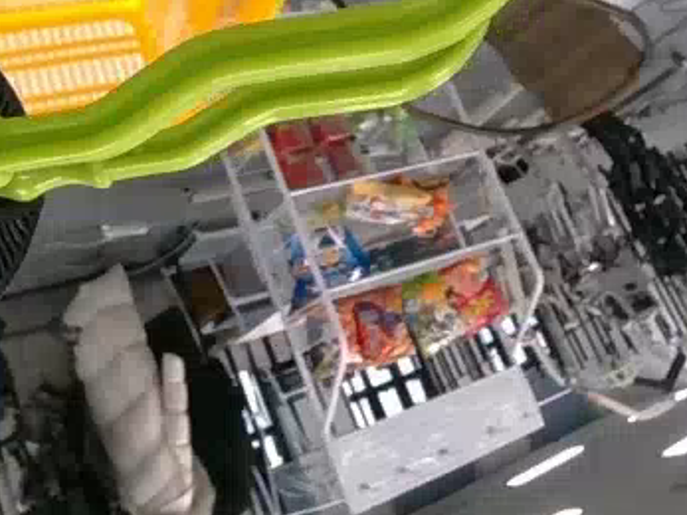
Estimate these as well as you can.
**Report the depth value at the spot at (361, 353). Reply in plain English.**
The distance between the lens and the spot at (361, 353) is 2.22m.

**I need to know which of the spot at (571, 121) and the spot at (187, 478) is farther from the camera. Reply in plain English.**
Of the spot at (571, 121) and the spot at (187, 478), the one farther from the camera is the spot at (187, 478).

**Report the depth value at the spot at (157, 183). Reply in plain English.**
The range from the camera to the spot at (157, 183) is 3.40m.

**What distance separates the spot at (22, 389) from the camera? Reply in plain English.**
Measured from the camera, the spot at (22, 389) is 3.45m away.

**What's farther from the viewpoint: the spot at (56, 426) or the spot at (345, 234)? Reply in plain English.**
In this photo, of the spot at (56, 426) and the spot at (345, 234), the more distant one is the spot at (56, 426).

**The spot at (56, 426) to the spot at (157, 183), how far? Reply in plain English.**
The spot at (56, 426) and the spot at (157, 183) sit about 1.15m from each other.

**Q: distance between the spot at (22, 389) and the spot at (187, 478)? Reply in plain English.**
The spot at (187, 478) lies at a distance from the spot at (22, 389) of about 0.86m.

